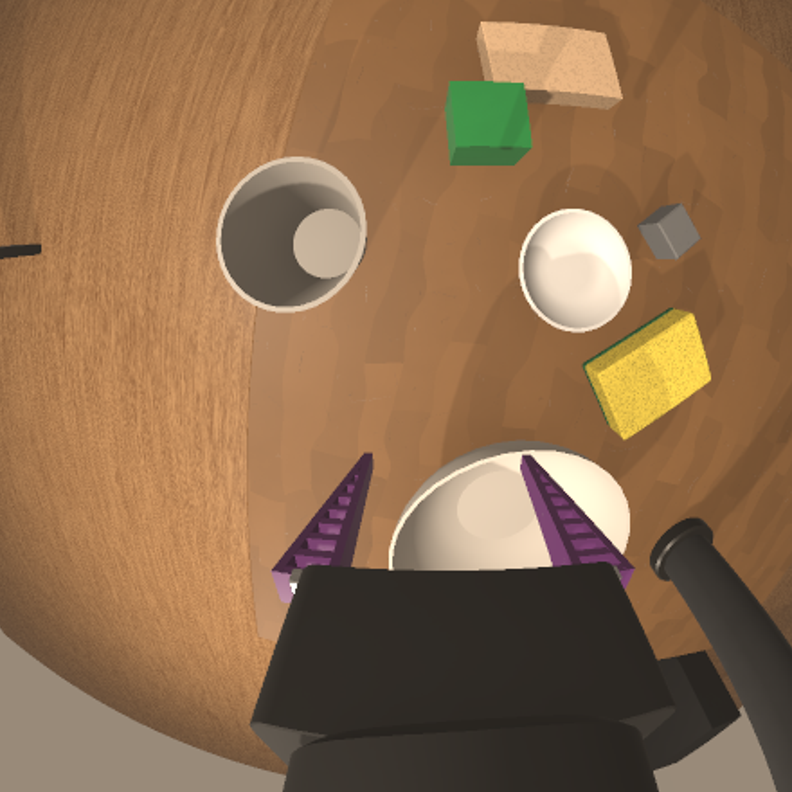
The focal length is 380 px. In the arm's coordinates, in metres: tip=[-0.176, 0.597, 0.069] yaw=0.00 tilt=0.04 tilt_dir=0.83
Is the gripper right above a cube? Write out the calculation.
Cube: pixel (486, 123)
Going straight down, the gripper lands at: (436, 380)
Offset right in the image ~ 0.030 m
Offset up in the image ~ 0.190 m
Image right, in the arm's axes = (cos(yaw), sin(yaw)) = (cos(0.00), sin(0.00)) = (1.000, 0.000)
Image up, in the arm's axes = (-sin(yaw), cos(yaw)) = (0.000, 1.000)
Move = offset right * image right + offset up * image up = 0.030 * (1.000, 0.000) + 0.190 * (0.000, 1.000) = (0.030, 0.190) m
Goal = tip + move = (-0.176, 0.597) + (0.030, 0.190) = (-0.146, 0.787) m
Distance to move = sqrt(0.030**2 + 0.190**2) = 0.192 m
Lined up (within 0.02 m)? 0.192 >= 0.02, so no
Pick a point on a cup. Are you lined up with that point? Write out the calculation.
Cup: pixel (292, 234)
Going straight down, the gripper lands at: (436, 380)
Offset right in the image ~ -0.111 m
Offset up in the image ~ 0.119 m
Image right, in the arm's axes = (cos(yaw), sin(yaw)) = (cos(0.00), sin(0.00)) = (1.000, 0.000)
Image up, in the arm's axes = (-sin(yaw), cos(yaw)) = (0.000, 1.000)
Move = offset right * image right + offset up * image up = -0.111 * (1.000, 0.000) + 0.119 * (0.000, 1.000) = (-0.111, 0.119) m
Goal = tip + move = (-0.176, 0.597) + (-0.111, 0.119) = (-0.287, 0.716) m
Distance to move = sqrt((-0.111)**2 + 0.119**2) = 0.163 m
Lined up (within 0.02 m)? 0.163 >= 0.02, so no
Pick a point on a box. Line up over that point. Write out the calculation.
Box: pixel (551, 63)
Going straight down, the gripper lands at: (436, 380)
Offset right in the image ~ 0.085 m
Offset up in the image ~ 0.260 m
Image right, in the arm's axes = (cos(yaw), sin(yaw)) = (cos(0.00), sin(0.00)) = (1.000, 0.000)
Image up, in the arm's axes = (-sin(yaw), cos(yaw)) = (0.000, 1.000)
Move = offset right * image right + offset up * image up = 0.085 * (1.000, 0.000) + 0.260 * (0.000, 1.000) = (0.085, 0.260) m
Goal = tip + move = (-0.176, 0.597) + (0.085, 0.260) = (-0.091, 0.857) m
Distance to move = sqrt(0.085**2 + 0.260**2) = 0.274 m
Already lined up (within 0.02 m)? 0.274 >= 0.02, so no
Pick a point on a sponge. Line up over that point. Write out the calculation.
Sponge: pixel (648, 371)
Going straight down, the gripper lands at: (436, 380)
Offset right in the image ~ 0.171 m
Offset up in the image ~ 0.020 m
Image right, in the arm's axes = (cos(yaw), sin(yaw)) = (cos(0.00), sin(0.00)) = (1.000, 0.000)
Image up, in the arm's axes = (-sin(yaw), cos(yaw)) = (0.000, 1.000)
Move = offset right * image right + offset up * image up = 0.171 * (1.000, 0.000) + 0.020 * (0.000, 1.000) = (0.171, 0.020) m
Goal = tip + move = (-0.176, 0.597) + (0.171, 0.020) = (-0.005, 0.617) m
Distance to move = sqrt(0.171**2 + 0.020**2) = 0.172 m
Already lined up (within 0.02 m)? 0.172 >= 0.02, so no
